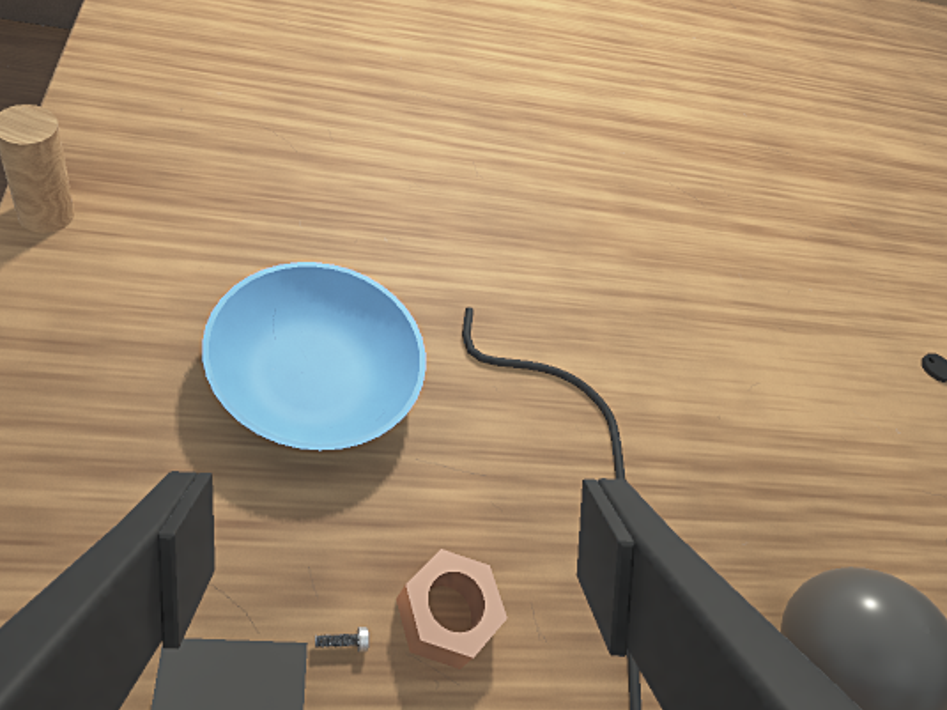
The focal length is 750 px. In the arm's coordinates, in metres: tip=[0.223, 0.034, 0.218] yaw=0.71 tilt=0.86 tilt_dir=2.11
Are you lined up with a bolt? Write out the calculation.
Bolt: at (344, 640)
Going straight down, the gripper lands at: (303, 696)
Error right in the picture ≈ 0.018 m
Error up in the picture ≈ 0.029 m
Picture right, in the arm's axes = (cos(yaw), sin(yaw)) = (cos(0.71), sin(0.71)) = (0.758, 0.652)
Picture up, in the arm's axes = (-sin(yaw), cos(yaw)) = (-0.652, 0.758)
Move = error right × picture right + error up × picture up = 0.018 × (0.758, 0.652) + 0.029 × (-0.652, 0.758) = (-0.005, 0.034) m
Target = tip + move = (0.223, 0.034) + (-0.005, 0.034) = (0.218, 0.068) m
Distance to move = √((-0.005)² + 0.034²) = 0.034 m
Lined up (within 0.02 m)? 0.034 ≥ 0.02, so no
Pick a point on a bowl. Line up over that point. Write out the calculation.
Bowl: at (314, 356)
Going straight down, the gripper lands at: (303, 696)
Error right in the picture ≈ -0.005 m
Error up in the picture ≈ 0.166 m
Picture right, in the arm's axes = (cos(yaw), sin(yaw)) = (cos(0.71), sin(0.71)) = (0.758, 0.652)
Picture up, in the arm's axes = (-sin(yaw), cos(yaw)) = (-0.652, 0.758)
Move = error right × picture right + error up × picture up = -0.005 × (0.758, 0.652) + 0.166 × (-0.652, 0.758) = (-0.112, 0.123) m
Target = tip + move = (0.223, 0.034) + (-0.112, 0.123) = (0.111, 0.157) m
Distance to move = √((-0.112)² + 0.123²) = 0.166 m
Lined up to begin with (within 0.02 m)? 0.166 ≥ 0.02, so no
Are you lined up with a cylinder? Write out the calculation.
Cylinder: at (34, 167)
Going straight down, the gripper lands at: (303, 696)
Error right in the picture ≈ -0.154 m
Error up in the picture ≈ 0.226 m
Picture right, in the arm's axes = (cos(yaw), sin(yaw)) = (cos(0.71), sin(0.71)) = (0.758, 0.652)
Picture up, in the arm's axes = (-sin(yaw), cos(yaw)) = (-0.652, 0.758)
Move = error right × picture right + error up × picture up = -0.154 × (0.758, 0.652) + 0.226 × (-0.652, 0.758) = (-0.264, 0.071) m
Target = tip + move = (0.223, 0.034) + (-0.264, 0.071) = (-0.041, 0.105) m
Distance to move = √((-0.264)² + 0.071²) = 0.273 m
Lined up (within 0.02 m)? 0.273 ≥ 0.02, so no
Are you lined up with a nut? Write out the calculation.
Nut: at (475, 595)
Going straight down, the gripper lands at: (303, 696)
Error right in the picture ≈ 0.073 m
Error up in the picture ≈ 0.049 m
Picture right, in the arm's axes = (cos(yaw), sin(yaw)) = (cos(0.71), sin(0.71)) = (0.758, 0.652)
Picture up, in the arm's axes = (-sin(yaw), cos(yaw)) = (-0.652, 0.758)
Move = error right × picture right + error up × picture up = 0.073 × (0.758, 0.652) + 0.049 × (-0.652, 0.758) = (0.023, 0.085) m
Target = tip + move = (0.223, 0.034) + (0.023, 0.085) = (0.246, 0.119) m
Distance to move = √(0.023² + 0.085²) = 0.088 m
Lined up (within 0.02 m)? 0.088 ≥ 0.02, so no
